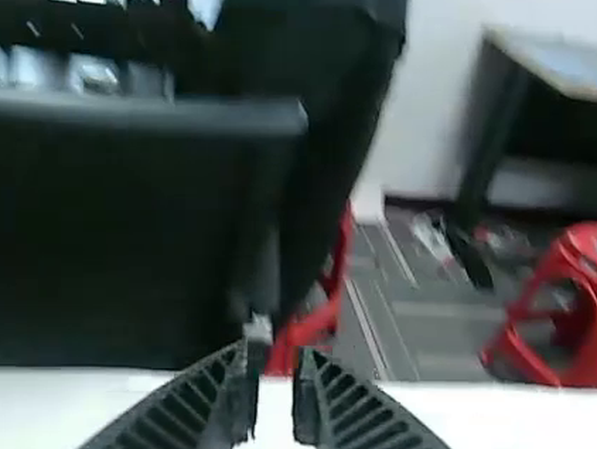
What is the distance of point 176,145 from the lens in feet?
1.609

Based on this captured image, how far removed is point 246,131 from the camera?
0.486 metres

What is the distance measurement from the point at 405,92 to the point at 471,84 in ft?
0.718

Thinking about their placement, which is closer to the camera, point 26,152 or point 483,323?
point 26,152

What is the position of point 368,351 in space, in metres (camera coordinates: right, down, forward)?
(0.182, 0.331, 1.643)

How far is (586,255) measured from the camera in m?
1.507

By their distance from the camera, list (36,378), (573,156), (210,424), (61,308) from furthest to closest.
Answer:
(573,156) > (61,308) > (36,378) > (210,424)

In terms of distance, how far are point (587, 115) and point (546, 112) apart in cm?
13.9

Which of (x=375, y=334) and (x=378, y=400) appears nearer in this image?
(x=378, y=400)

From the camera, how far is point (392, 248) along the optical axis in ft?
6.905

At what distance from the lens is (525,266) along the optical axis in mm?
2176

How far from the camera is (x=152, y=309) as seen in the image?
0.589 metres

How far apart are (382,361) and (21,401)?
1281 millimetres

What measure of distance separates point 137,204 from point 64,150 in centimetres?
7.2

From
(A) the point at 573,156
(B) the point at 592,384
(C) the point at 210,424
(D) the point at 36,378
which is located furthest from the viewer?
(A) the point at 573,156

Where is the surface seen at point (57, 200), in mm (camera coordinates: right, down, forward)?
(-192, -19, 509)

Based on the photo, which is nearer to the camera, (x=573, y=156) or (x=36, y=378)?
(x=36, y=378)

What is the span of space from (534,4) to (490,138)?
1.370ft

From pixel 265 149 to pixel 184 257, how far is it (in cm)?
12.7

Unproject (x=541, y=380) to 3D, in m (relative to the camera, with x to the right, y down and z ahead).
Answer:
(0.606, 0.389, 1.582)

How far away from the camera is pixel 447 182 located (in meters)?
2.331

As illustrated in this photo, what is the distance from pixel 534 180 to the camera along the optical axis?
2299mm

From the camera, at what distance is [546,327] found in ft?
5.950
